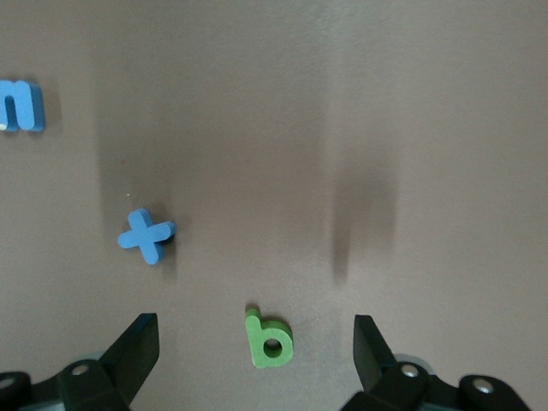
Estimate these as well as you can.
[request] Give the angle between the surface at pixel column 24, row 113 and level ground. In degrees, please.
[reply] 7 deg
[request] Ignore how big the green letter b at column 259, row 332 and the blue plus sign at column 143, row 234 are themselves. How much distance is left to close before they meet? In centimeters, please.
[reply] 5.4 cm
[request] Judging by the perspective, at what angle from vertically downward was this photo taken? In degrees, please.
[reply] 10 deg
